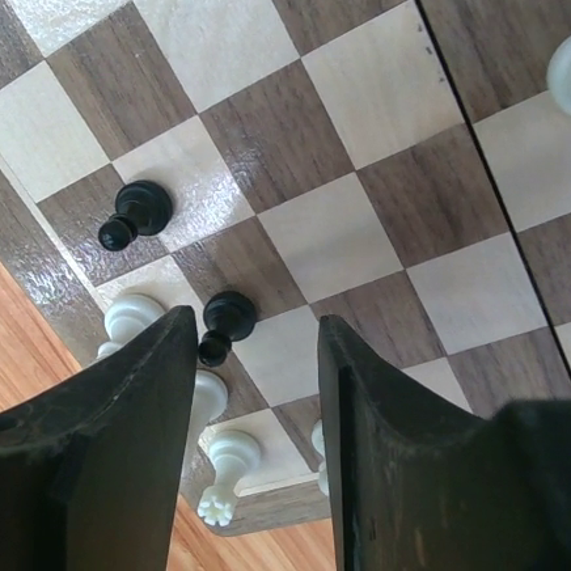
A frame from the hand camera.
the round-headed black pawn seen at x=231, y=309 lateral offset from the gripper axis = Left by 0.7 cm.
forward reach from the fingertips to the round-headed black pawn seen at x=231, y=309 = 1.0 cm.
